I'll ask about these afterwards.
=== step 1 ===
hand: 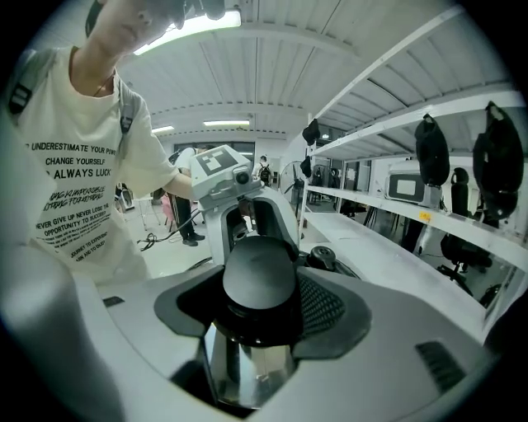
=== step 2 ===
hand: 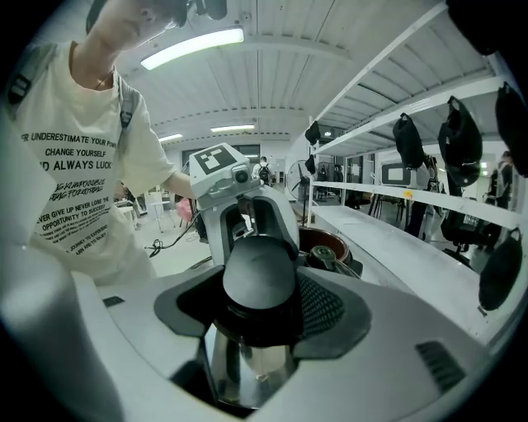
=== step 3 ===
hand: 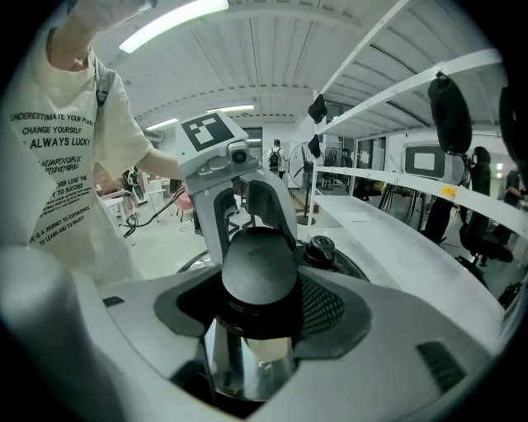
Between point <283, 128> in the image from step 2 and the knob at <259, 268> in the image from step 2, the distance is five hundred centimetres.
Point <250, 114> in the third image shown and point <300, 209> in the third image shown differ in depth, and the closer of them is point <300, 209> in the third image shown.
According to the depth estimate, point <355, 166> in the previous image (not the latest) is four hundred seventy-three centimetres from the camera.
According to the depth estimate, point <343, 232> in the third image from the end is one hundred three centimetres from the camera.
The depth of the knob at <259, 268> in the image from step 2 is nine centimetres.
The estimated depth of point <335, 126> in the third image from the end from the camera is one hundred thirty-three centimetres.
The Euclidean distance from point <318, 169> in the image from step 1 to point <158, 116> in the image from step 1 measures five hundred sixty-six centimetres.
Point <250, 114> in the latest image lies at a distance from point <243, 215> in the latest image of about three hundred sixty-five centimetres.
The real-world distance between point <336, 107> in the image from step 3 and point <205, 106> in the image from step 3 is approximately four hundred ninety-seven centimetres.
